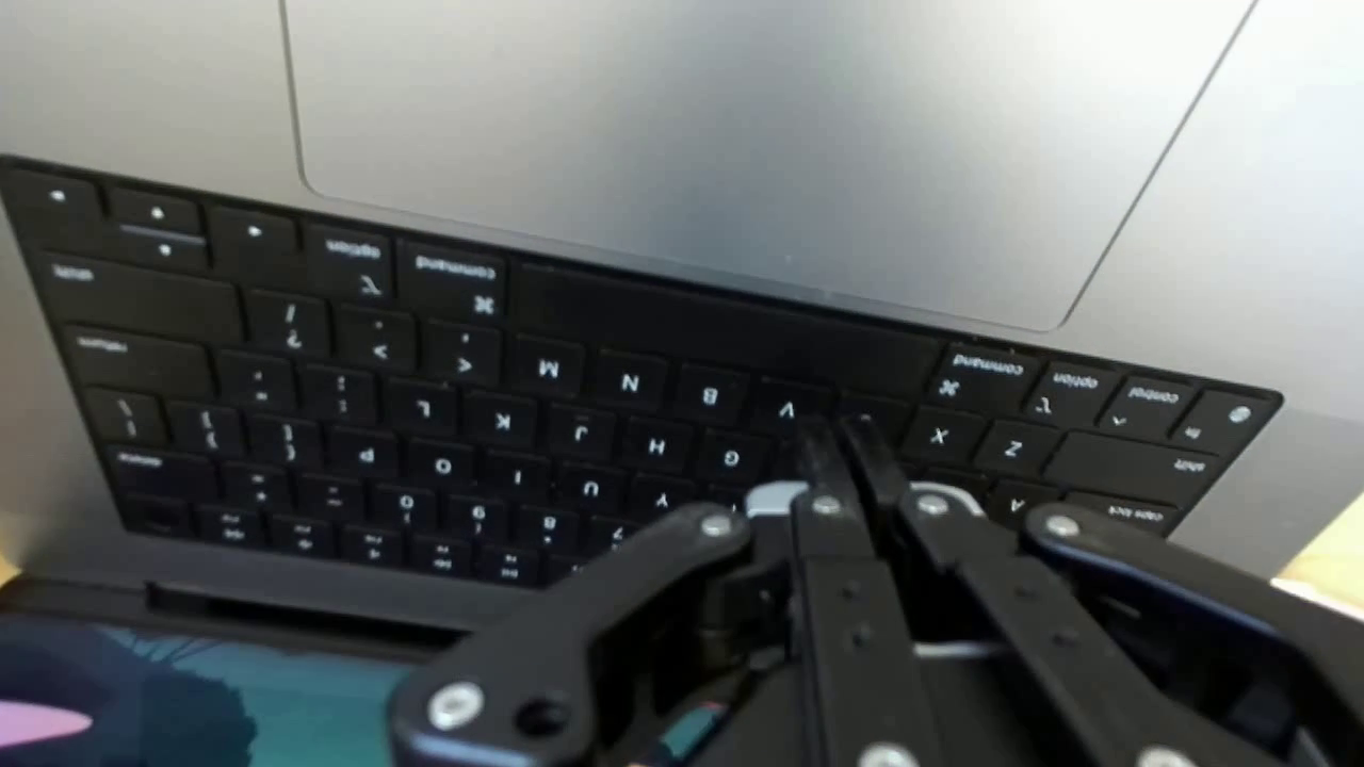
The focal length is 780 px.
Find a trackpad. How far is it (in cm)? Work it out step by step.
Location: (892, 152)
Edges: (303, 165), (1153, 165)
Size in the image = 1153 - 303 = 850 px
Actual size ≈ 16.2 cm
Distance from the camera = focal length × actual size / size in the image = 780 × 16.2 / 850 = 14.9 cm
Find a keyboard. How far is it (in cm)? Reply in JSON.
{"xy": [386, 397], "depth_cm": 18.6}
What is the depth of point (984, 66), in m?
0.138
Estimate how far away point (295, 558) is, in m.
0.222
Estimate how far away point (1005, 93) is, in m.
0.141
